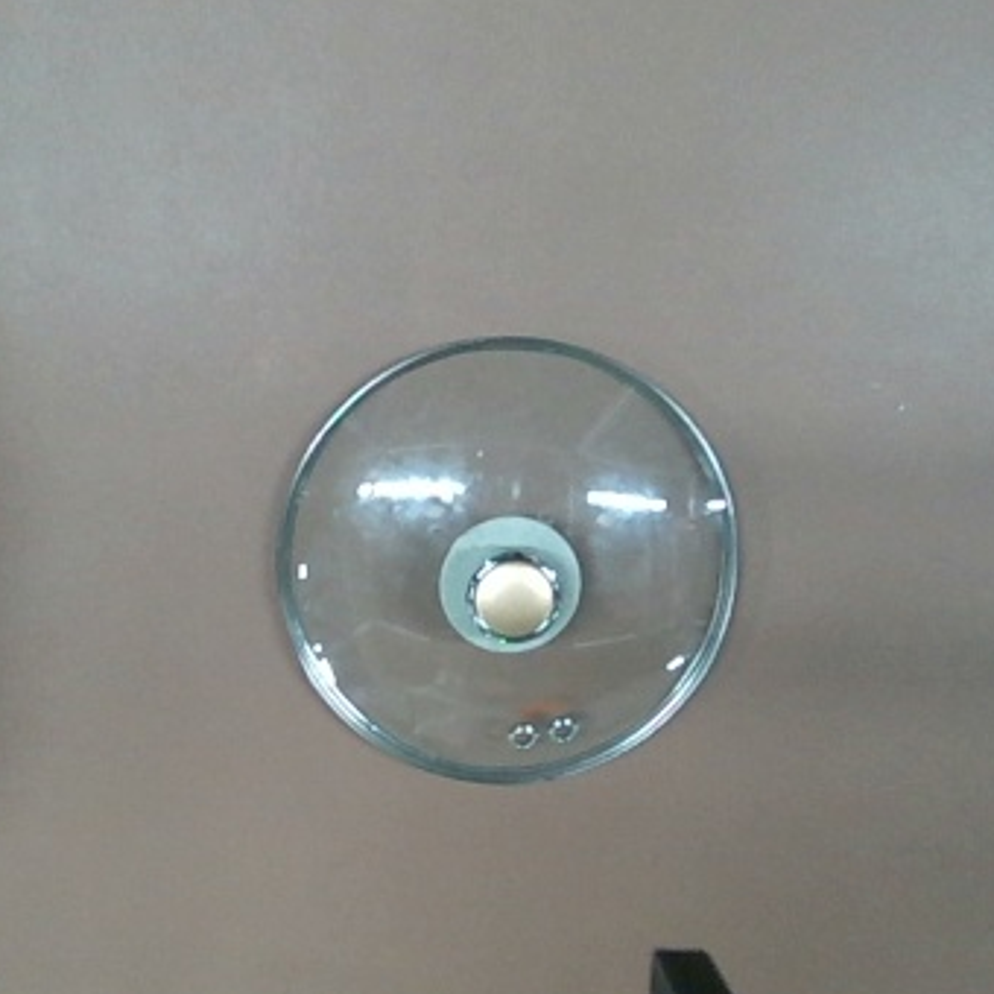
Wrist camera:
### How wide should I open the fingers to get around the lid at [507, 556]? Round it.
9 in

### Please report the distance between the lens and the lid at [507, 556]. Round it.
22 in

